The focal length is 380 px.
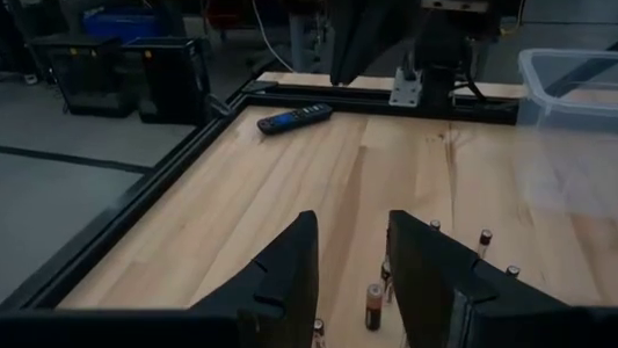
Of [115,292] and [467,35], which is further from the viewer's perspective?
[115,292]

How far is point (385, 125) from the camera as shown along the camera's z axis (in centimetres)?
65.7

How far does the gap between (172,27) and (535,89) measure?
3.15 meters

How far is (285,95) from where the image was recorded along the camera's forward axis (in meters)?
0.75

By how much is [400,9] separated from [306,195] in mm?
299

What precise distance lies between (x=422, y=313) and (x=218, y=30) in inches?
156.62

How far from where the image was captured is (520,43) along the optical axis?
10.151 feet

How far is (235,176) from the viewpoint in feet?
1.83

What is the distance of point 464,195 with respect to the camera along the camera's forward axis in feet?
1.61

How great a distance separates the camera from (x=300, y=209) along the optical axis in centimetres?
48.9

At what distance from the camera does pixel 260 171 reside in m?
0.57

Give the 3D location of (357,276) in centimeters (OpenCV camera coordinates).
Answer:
(5.1, 10.8, 39.6)

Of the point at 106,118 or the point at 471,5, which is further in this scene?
the point at 106,118

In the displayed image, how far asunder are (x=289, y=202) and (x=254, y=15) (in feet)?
9.67

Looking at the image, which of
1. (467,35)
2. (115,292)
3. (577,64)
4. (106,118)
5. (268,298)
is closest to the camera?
(268,298)

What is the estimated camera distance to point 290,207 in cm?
49.5

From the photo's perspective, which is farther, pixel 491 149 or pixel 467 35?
pixel 491 149

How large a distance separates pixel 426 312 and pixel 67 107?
130.58 inches

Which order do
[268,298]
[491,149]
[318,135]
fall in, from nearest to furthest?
[268,298] → [491,149] → [318,135]

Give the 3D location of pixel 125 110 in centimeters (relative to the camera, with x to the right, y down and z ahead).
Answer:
(-132.3, -45.7, 270.2)

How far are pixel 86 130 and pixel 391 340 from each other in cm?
275.5

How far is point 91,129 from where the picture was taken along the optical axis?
2.56m

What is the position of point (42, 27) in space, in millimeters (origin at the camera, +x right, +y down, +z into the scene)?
(-2281, -1255, 3169)
